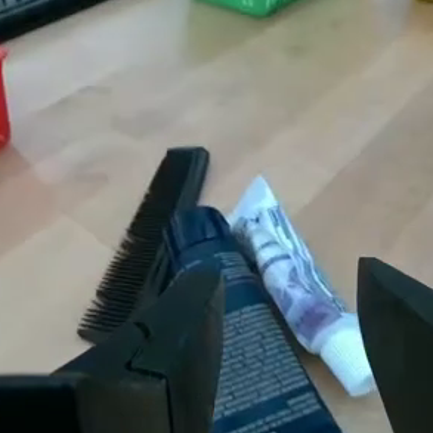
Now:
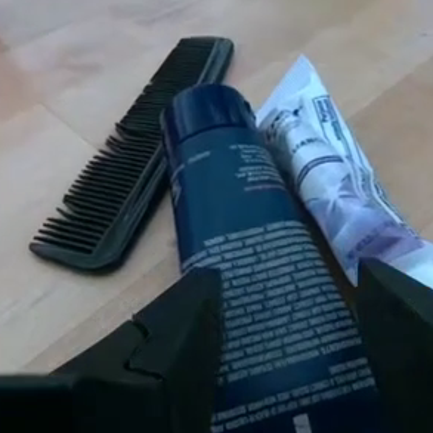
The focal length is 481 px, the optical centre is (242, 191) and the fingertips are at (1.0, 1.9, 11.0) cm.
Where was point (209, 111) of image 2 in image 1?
[197, 229]
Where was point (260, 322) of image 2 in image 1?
[242, 375]
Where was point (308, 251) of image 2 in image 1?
[270, 324]
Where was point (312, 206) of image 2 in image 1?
[271, 292]
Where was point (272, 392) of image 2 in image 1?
[252, 420]
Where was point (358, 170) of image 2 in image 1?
[301, 261]
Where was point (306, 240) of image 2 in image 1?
[269, 316]
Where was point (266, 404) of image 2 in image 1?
[249, 428]
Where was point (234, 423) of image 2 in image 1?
out of view
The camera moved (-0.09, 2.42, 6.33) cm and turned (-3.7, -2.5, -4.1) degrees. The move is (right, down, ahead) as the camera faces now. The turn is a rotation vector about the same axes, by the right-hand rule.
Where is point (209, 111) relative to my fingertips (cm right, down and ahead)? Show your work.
Same point in image 1: (197, 229)
Lens distortion: small
Corrected for the turn = (197, 229) rotated by (3.7, 2.5, 4.1) degrees = (217, 195)
Parallax in y = 195 - 111 = 84 px
Pixels from centre = 195 - 191 = 4 px
Depth = (focal length * move down - pixels from centre * move ahead) / parallax = (481 * 2.42 - 4 * 6.33) / 84 = (1164.02 - 25.32) / 84 = 1138.7 / 84 = 13.6 cm
Right of the camera = (x - centre x) * depth / focal length = (209 - 242) * 13.6 / 481 = -0.9 cm
Down from the camera = (y - centre y) * depth / focal length = (111 - 191) * 13.6 / 481 = -2.3 cm
Offset = (right, down, depth) - fingertips = (-0.9, -2.3, 13.6) - (1.0, 1.9, 11.0) = (-1.9, -4.2, 2.6) cm
Would the fingertips close on that exact spot? no
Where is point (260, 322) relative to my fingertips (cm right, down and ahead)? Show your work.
Same point in image 1: (242, 375)
Lens distortion: small
Corrected for the turn = (242, 375) rotated by (3.7, 2.5, 4.1) degrees = (251, 341)
Parallax in y = 341 - 322 = 19 px
Pixels from centre = 341 - 191 = 150 px
Depth = (focal length * move down - pixels from centre * move ahead) / parallax = (481 * 2.42 - 150 * 6.33) / 19 = (1164.02 - 949.5) / 19 = 214.52 / 19 = 11.3 cm
Right of the camera = (x - centre x) * depth / focal length = (260 - 242) * 11.3 / 481 = 0.4 cm
Down from the camera = (y - centre y) * depth / focal length = (322 - 191) * 11.3 / 481 = 3.1 cm
Offset = (right, down, depth) - fingertips = (0.4, 3.1, 11.3) - (1.0, 1.9, 11.0) = (-0.6, 1.2, 0.3) cm
Would the fingertips close on that exact spot? maybe
